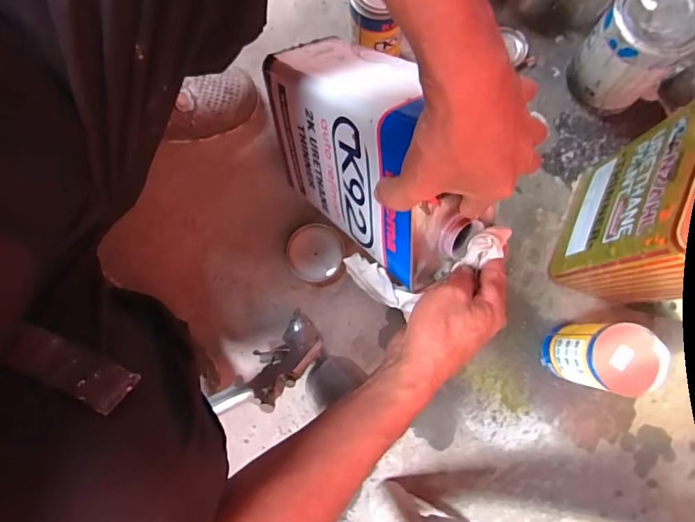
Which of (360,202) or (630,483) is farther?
(630,483)

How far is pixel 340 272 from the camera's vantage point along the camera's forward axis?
1.938 feet

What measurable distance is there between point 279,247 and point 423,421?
0.303 meters

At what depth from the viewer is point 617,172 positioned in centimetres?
48.8

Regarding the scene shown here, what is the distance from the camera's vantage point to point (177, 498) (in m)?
0.216

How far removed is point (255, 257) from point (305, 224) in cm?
8.4

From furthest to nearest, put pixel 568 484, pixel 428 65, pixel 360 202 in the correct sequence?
pixel 568 484
pixel 360 202
pixel 428 65

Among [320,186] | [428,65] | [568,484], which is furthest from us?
[568,484]

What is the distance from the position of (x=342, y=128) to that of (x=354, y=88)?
0.115ft

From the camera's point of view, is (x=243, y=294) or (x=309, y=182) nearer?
(x=309, y=182)

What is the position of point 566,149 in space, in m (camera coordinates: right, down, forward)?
(0.309, -0.157, 0.610)

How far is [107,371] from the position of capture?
0.225 meters

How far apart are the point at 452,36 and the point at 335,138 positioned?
18.4cm

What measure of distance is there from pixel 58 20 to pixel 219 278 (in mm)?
341

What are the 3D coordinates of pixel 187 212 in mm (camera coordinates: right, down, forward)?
(-227, -69, 614)

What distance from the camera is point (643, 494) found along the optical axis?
55.6cm

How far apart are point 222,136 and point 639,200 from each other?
52.2 centimetres

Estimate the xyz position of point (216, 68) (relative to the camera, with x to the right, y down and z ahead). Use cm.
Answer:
(-14.1, -20.8, 46.8)

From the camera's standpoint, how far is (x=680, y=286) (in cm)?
50.0

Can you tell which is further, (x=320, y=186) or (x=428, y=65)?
(x=320, y=186)

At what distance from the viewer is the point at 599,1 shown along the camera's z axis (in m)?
0.595

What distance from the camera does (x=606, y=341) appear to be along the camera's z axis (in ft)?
1.491

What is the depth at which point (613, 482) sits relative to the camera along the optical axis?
55.8cm
